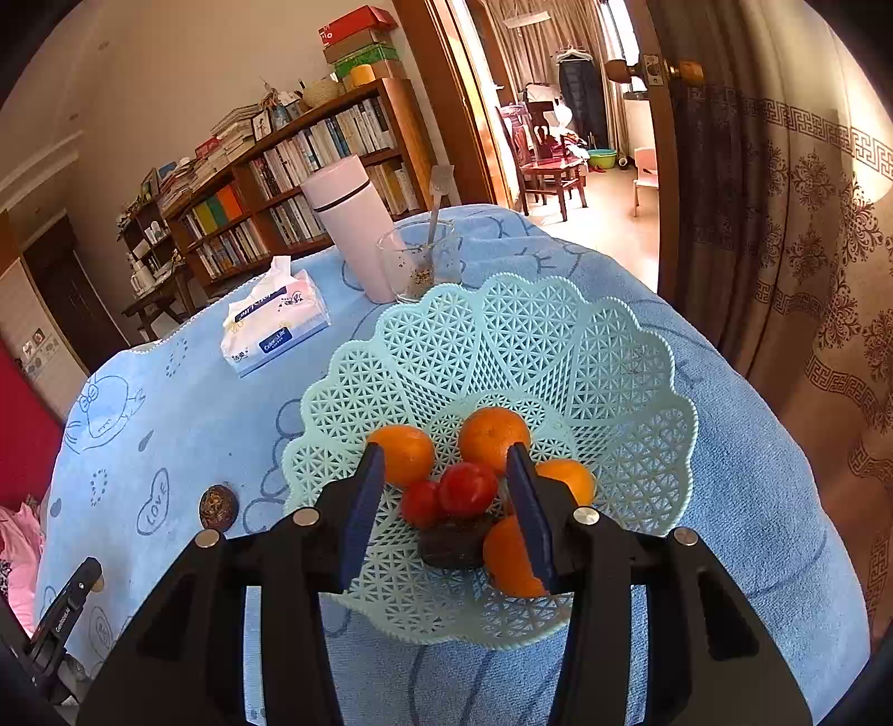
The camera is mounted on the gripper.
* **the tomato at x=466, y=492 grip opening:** 2.7 centimetres.
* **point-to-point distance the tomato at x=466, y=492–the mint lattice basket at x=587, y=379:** 10.3 centimetres.
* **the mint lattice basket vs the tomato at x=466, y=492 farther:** The mint lattice basket.
